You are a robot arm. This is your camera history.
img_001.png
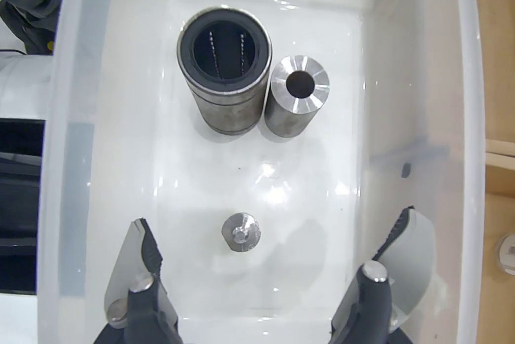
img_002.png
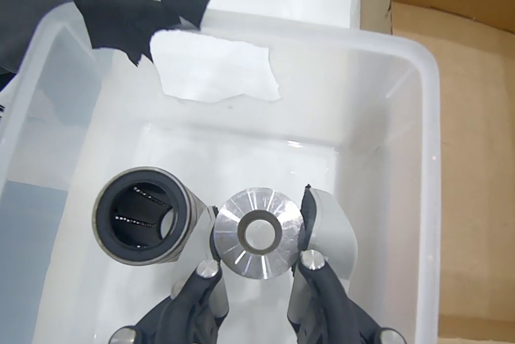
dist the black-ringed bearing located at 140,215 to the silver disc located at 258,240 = 8 cm
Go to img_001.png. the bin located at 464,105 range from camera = 11 cm
